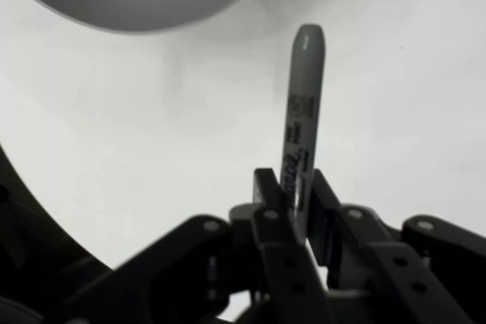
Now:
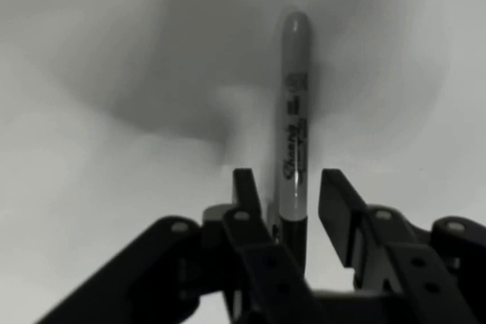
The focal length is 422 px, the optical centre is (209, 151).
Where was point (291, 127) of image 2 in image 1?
moved
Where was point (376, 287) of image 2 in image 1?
on the gripper
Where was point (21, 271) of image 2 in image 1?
hidden
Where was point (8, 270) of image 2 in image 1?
hidden
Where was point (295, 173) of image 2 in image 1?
moved
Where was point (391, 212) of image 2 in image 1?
on the gripper
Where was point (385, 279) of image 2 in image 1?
on the gripper
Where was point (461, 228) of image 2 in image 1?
on the gripper
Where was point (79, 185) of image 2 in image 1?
[405, 194]
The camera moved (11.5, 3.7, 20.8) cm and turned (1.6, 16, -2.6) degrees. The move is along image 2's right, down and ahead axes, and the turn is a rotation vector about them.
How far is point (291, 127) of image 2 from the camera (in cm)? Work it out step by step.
In image 1: it moved, so can't triangulate
Depth by eye ≈ 17.5 cm
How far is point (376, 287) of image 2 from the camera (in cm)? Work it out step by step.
In image 1: it moves with the camera, so can't triangulate
Depth by eye ≈ 10.8 cm
